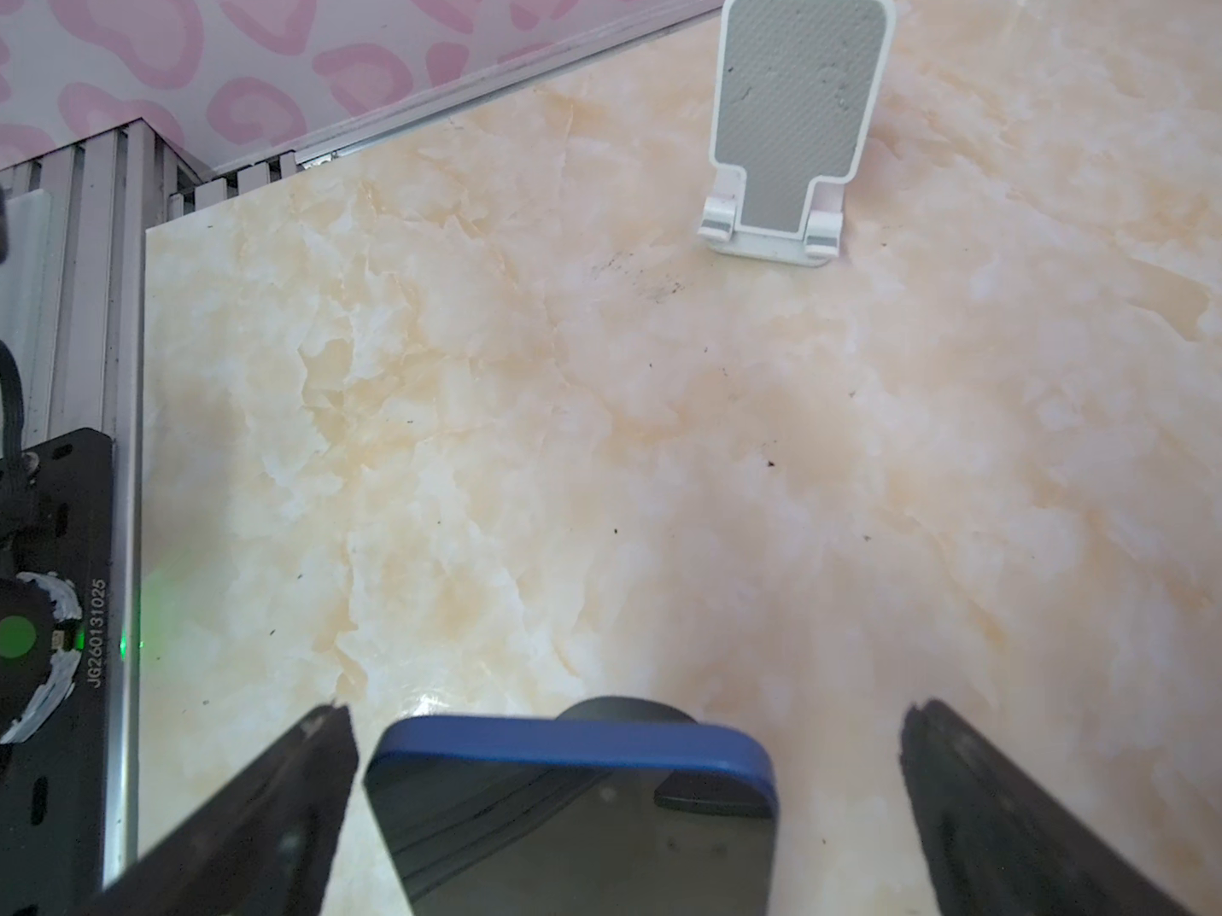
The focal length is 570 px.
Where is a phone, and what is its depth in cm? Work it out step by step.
Pixel: (570, 816)
Edges: (372, 809), (778, 809)
Span in pixels = 778 - 372 = 406 px
Real span: about 6.9 cm
Depth = focal length * real span / span in pixels = 570 * 6.9 / 406 = 9.7 cm
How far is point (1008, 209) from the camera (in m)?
0.287
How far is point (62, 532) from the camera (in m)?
0.266
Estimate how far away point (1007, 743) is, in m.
0.203
